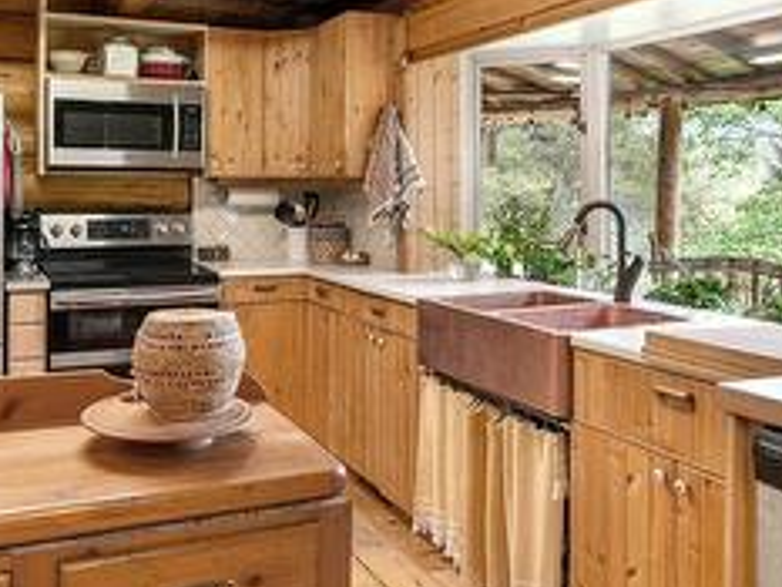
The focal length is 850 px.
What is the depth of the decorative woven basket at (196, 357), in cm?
126.5
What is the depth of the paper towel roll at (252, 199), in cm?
484.0
